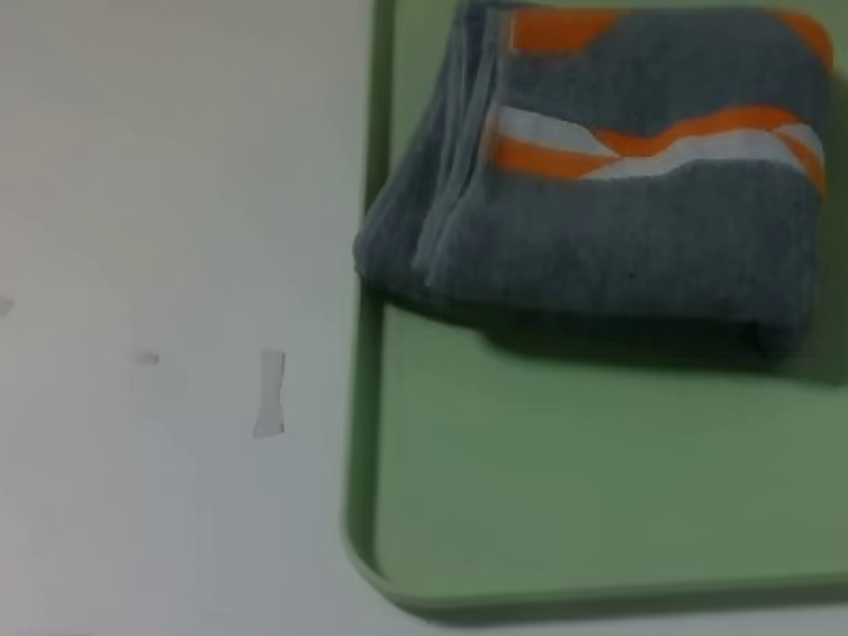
how wide the towel at (611,164) is?
Answer:
0.164 m
What's the depth of the towel at (611,164) in this frame?
Answer:
0.489 m
